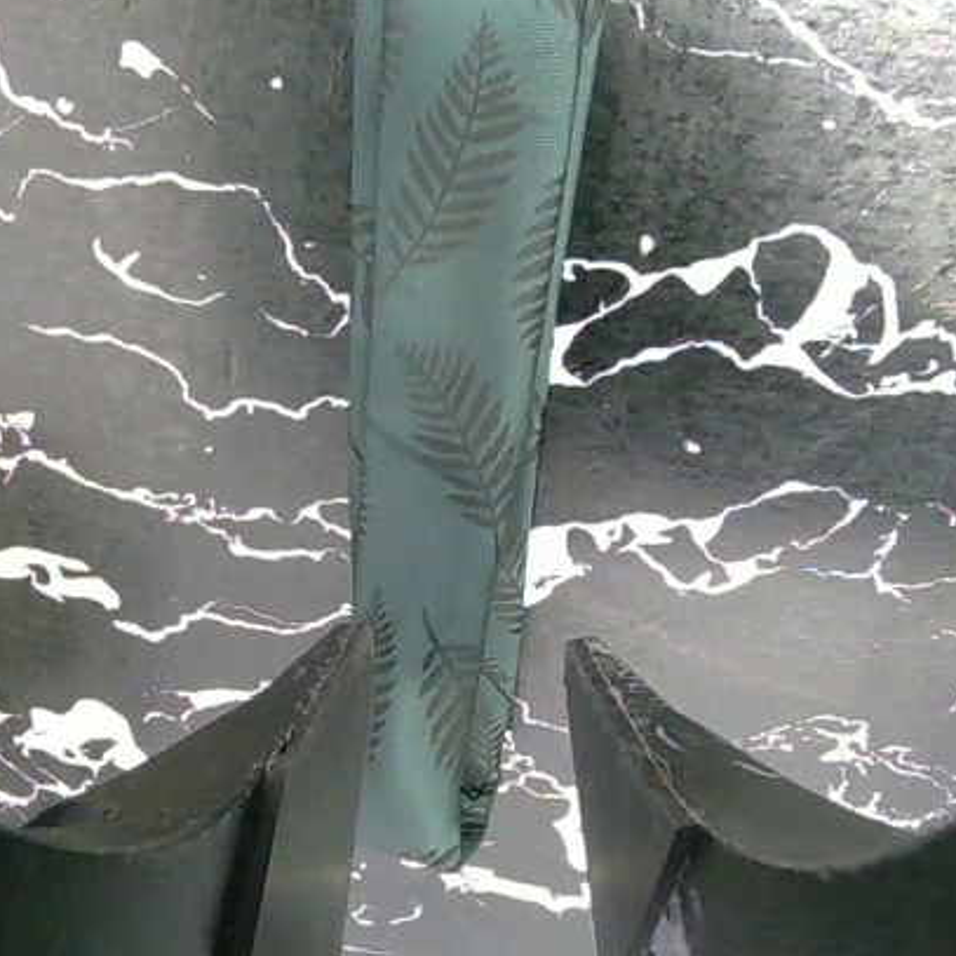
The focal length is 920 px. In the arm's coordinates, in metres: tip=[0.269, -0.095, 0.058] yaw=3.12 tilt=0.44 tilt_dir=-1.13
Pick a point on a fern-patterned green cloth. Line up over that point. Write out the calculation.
Fern-patterned green cloth: pixel (475, 55)
Spot straight below the gripper: (508, 557)
Error right in the image: about -0.007 m
Error up in the image: about 0.087 m
Image right, in the arm's axes = (cos(yaw), sin(yaw)) = (cos(3.12), sin(3.12)) = (-1.000, 0.022)
Image up, in the arm's axes = (-sin(yaw), cos(yaw)) = (-0.022, -1.000)
Move = error right * image right + error up * image up = -0.007 * (-1.000, 0.022) + 0.087 * (-0.022, -1.000) = (0.005, -0.087) m
Target = tip + move = (0.269, -0.095) + (0.005, -0.087) = (0.274, -0.182) m
Distance to move = sqrt(0.005^2 + (-0.087)^2) = 0.087 m
Lined up to begin with (within 0.02 m)? 0.087 >= 0.02, so no
